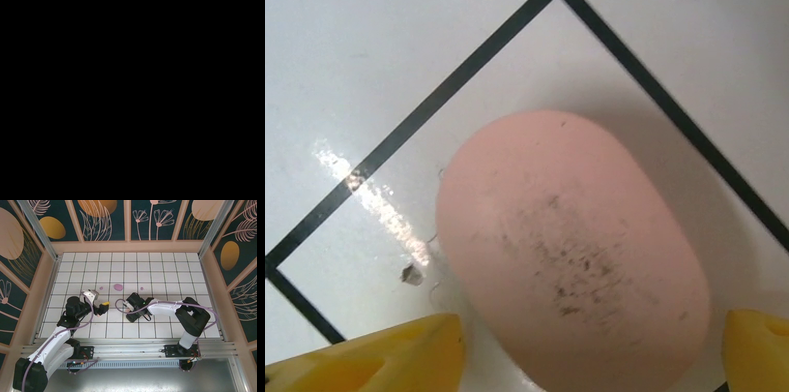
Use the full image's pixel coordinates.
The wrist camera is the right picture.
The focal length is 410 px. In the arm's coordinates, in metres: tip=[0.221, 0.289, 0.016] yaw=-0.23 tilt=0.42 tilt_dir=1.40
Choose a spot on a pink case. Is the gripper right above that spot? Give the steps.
Pink case: pixel (575, 256)
Where the gripper would land: (592, 333)
Gap right in the picture ~ -0.002 m
Gap up in the picture ~ 0.022 m
Picture right, in the arm's axes = (cos(yaw), sin(yaw)) = (cos(-0.23), sin(-0.23)) = (0.974, -0.228)
Picture up, in the arm's axes = (-sin(yaw), cos(yaw)) = (0.228, 0.974)
Move = gap right * picture right + gap up * picture up = -0.002 * (0.974, -0.228) + 0.022 * (0.228, 0.974) = (0.003, 0.022) m
Target = tip + move = (0.221, 0.289) + (0.003, 0.022) = (0.224, 0.311) m
Distance to move = sqrt(0.003**2 + 0.022**2) = 0.022 m
Lined up (within 0.02 m)? 0.022 >= 0.02, so no
